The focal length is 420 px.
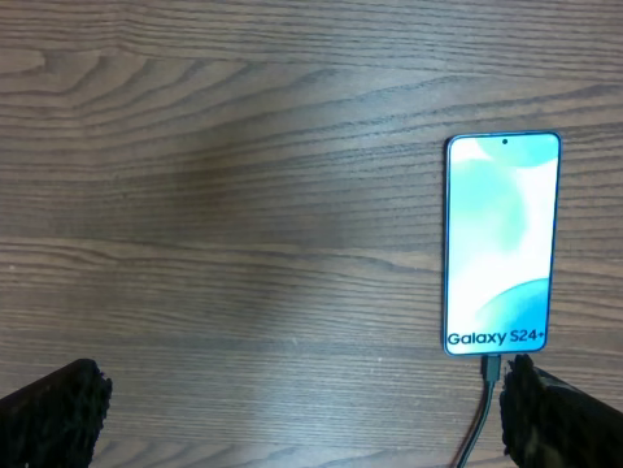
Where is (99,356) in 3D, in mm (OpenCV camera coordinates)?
(-159, 92, 312)

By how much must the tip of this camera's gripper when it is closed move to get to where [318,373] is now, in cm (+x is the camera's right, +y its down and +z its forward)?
(0.7, 7.1, 22.3)

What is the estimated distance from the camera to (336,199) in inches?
11.41

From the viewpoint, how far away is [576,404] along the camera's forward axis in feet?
0.239

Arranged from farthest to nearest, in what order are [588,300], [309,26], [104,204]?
[588,300] > [104,204] > [309,26]

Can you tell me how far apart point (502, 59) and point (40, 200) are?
323 millimetres

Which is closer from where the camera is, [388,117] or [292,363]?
[388,117]

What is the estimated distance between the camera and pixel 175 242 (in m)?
0.294

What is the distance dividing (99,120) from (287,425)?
0.260 metres

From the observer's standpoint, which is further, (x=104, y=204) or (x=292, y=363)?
(x=292, y=363)

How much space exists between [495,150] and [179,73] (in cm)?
21.1

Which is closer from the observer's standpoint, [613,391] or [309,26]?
[309,26]

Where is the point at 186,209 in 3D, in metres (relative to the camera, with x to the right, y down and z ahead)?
(-0.086, -0.016, 0.290)

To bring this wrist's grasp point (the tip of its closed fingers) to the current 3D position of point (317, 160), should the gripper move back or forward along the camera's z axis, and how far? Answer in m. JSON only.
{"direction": "forward", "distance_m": 0.189}

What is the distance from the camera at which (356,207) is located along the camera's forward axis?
291 millimetres

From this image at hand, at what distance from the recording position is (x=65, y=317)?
1.001ft

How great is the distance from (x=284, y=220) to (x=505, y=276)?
159 millimetres

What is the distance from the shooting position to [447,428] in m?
0.330

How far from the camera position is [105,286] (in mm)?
301

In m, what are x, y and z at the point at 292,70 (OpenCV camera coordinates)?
(-0.012, -0.105, 0.272)

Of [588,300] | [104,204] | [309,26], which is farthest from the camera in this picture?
[588,300]

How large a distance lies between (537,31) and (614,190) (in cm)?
12.1

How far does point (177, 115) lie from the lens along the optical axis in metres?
0.277

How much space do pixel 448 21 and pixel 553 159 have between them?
113 millimetres

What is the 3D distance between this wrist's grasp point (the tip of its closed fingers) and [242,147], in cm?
21.3

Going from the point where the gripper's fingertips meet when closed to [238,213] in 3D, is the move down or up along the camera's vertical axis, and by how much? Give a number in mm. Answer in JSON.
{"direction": "up", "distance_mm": 48}

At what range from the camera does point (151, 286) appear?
0.988ft
